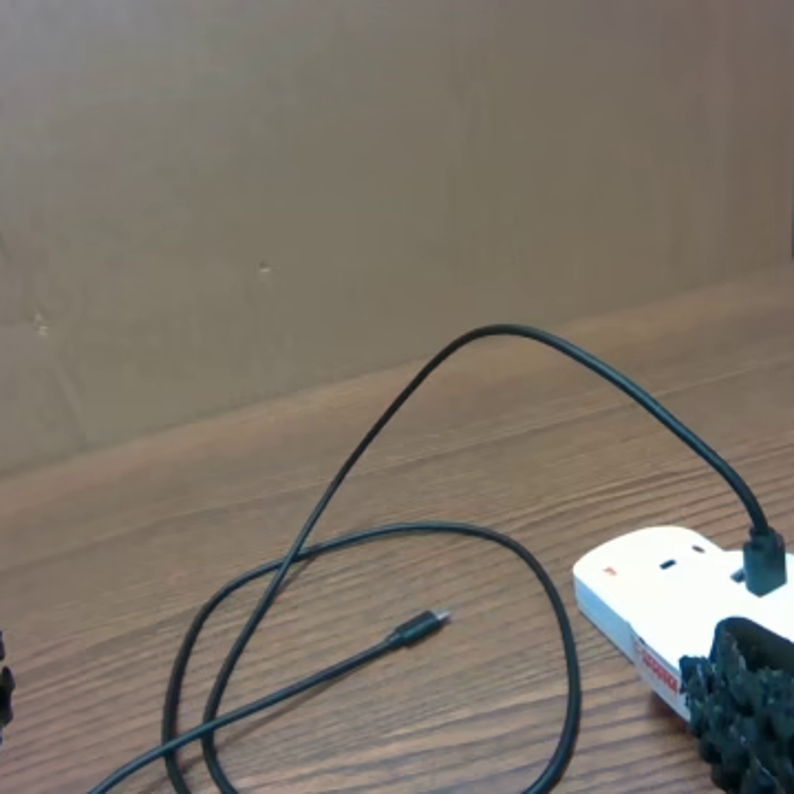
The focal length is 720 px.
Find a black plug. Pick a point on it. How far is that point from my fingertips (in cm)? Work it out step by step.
Where the fingertips would meet: pixel (360, 656), depth ≈ 9.5 cm
Black plug: pixel (762, 552), depth ≈ 25.9 cm
Ahead = object depth - fingertip depth = 25.9 - 9.5 = 16.4 cm
Right of the fingertips ≈ 14.6 cm
Down from the fingertips ≈ 2.3 cm
Straight-line distance = √(ahead² + right² + down²) = √(16.4² + 14.6² + 2.3²) = 22.1 cm
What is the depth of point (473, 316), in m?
0.631
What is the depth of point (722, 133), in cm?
59.9
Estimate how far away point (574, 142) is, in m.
0.586
